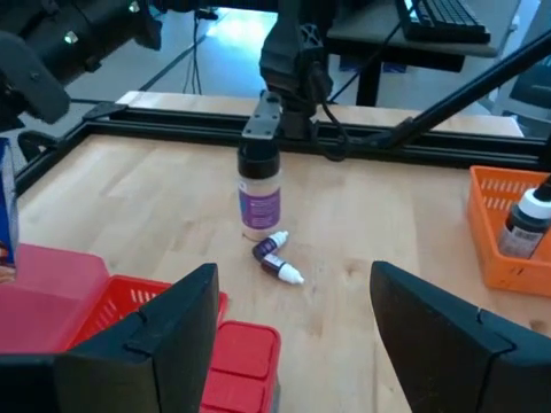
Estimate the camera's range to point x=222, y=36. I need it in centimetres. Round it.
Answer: 365 cm.
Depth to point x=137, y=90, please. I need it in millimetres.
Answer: 2834 mm.
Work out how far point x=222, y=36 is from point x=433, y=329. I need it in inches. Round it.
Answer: 157 in.
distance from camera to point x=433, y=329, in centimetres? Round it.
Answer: 8 cm.
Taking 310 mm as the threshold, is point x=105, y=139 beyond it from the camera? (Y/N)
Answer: Y.
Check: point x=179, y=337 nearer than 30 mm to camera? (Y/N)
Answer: N.
